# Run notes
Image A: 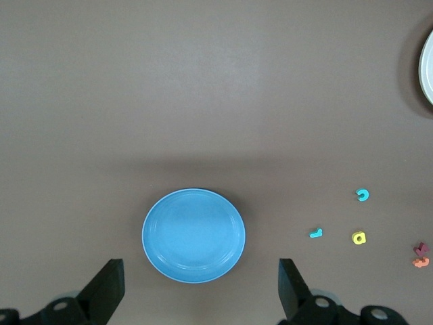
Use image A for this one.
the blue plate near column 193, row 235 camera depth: 20.5 in
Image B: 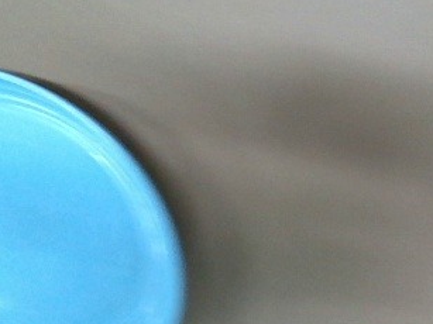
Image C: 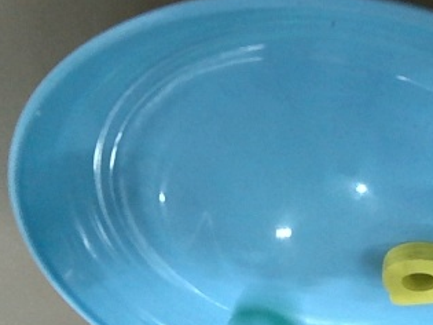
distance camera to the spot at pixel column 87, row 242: 7.8 in
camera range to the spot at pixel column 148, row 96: 6.1 in
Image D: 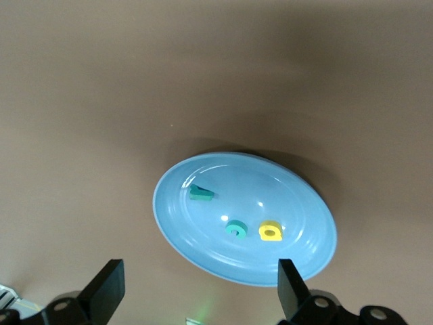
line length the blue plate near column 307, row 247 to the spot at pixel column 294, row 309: 7.1 in
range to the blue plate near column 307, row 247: 11.2 in
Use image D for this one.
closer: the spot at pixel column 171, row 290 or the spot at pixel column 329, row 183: the spot at pixel column 329, row 183
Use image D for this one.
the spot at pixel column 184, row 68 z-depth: 8.7 in
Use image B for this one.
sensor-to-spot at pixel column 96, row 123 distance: 10.2 in
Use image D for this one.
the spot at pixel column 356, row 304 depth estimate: 13.4 in
